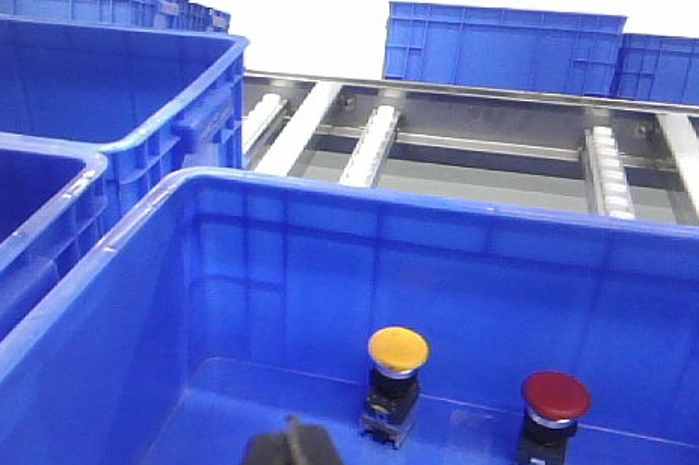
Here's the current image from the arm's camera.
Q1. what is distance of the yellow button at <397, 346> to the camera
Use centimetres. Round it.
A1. 49 centimetres

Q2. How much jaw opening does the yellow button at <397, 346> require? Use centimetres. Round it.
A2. 4 centimetres

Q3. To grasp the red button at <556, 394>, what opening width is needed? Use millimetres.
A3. 39 millimetres

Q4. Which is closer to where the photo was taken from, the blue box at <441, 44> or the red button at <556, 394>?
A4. the red button

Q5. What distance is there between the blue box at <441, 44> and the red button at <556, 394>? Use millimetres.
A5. 1182 millimetres

